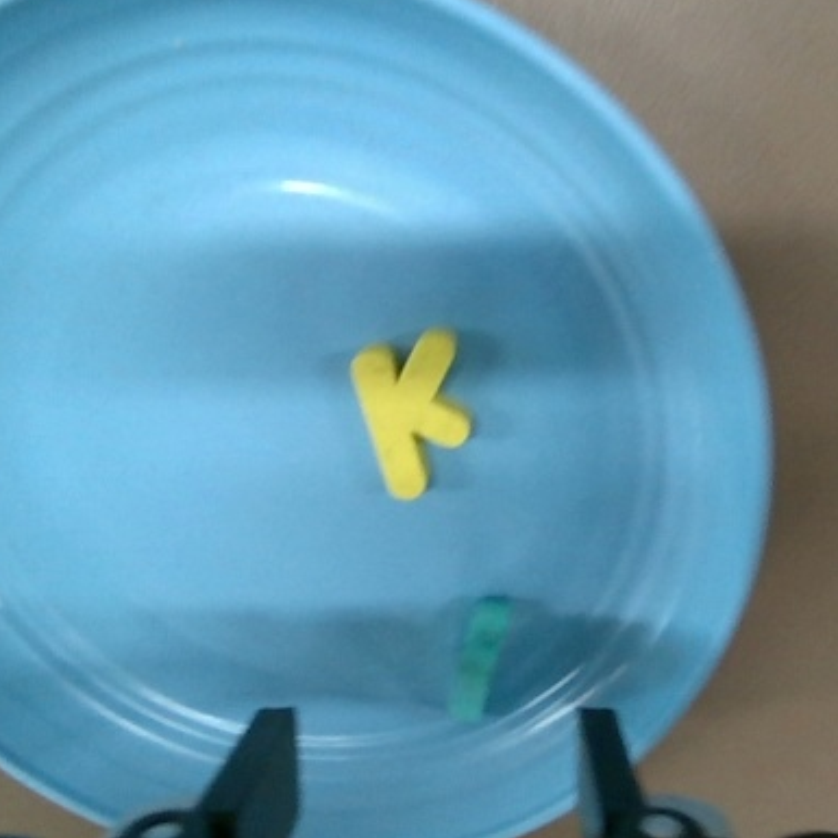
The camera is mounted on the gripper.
<question>To center the blue plate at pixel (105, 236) on the gripper's axis, what sideways and vertical motion is required?</question>
<answer>0.069 meters left and 0.102 meters up</answer>
<question>What's the along-axis gap between the gripper tips and the blue plate?</question>
<answer>0.019 meters</answer>
